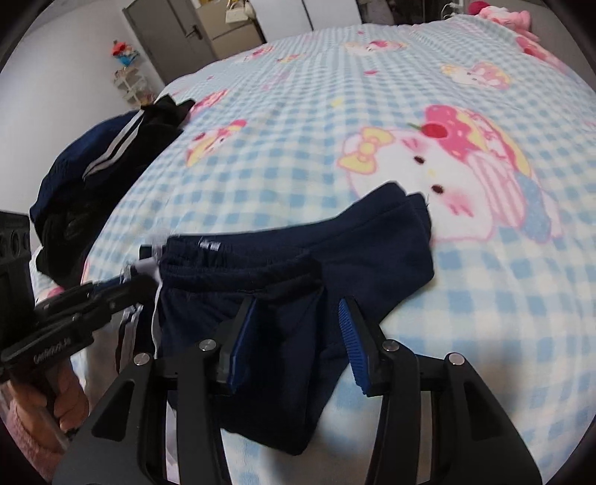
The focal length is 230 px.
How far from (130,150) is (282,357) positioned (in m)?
0.430

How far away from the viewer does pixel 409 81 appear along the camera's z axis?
272mm

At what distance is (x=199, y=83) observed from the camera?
2.473ft

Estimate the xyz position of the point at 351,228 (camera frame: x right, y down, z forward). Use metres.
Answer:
(0.034, -0.008, 0.136)

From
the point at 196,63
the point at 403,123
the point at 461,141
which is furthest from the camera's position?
the point at 196,63

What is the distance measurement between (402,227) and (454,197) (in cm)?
7.3

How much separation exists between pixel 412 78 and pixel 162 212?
0.442 m

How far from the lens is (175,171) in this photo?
295 mm

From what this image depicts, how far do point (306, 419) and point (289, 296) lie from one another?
7.0 centimetres

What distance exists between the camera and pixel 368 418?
8.2 centimetres

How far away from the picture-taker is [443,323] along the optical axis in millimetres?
94

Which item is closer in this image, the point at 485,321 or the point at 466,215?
the point at 485,321

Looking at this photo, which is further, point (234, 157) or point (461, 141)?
point (234, 157)

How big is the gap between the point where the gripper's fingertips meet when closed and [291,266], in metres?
0.023

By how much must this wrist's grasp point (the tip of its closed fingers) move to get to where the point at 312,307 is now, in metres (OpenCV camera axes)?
(0.007, -0.001, -0.009)

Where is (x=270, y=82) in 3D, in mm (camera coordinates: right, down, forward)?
(-64, -386, 451)

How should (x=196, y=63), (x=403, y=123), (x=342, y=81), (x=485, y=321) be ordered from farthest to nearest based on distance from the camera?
(x=196, y=63)
(x=342, y=81)
(x=403, y=123)
(x=485, y=321)

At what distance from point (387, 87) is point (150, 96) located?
2.877 m

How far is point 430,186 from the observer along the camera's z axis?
6.33 inches

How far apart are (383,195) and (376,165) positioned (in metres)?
0.075

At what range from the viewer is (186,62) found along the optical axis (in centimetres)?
186.3

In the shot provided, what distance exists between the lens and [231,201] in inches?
8.60

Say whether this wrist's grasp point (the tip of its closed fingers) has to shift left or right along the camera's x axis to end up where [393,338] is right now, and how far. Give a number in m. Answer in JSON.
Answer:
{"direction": "right", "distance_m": 0.047}

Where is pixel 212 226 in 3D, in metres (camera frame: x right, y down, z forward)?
(-0.080, -0.015, 0.208)

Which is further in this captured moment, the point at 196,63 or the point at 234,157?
the point at 196,63

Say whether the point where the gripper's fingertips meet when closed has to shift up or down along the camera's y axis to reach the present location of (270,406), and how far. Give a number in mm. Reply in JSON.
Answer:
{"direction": "down", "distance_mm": 44}

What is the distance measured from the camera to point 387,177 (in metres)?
0.181
